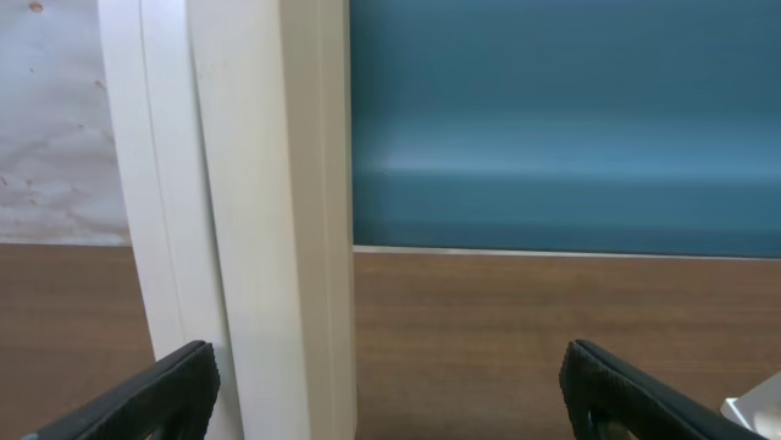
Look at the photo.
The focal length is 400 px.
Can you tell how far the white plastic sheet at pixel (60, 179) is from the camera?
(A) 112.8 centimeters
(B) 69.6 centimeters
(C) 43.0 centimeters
C
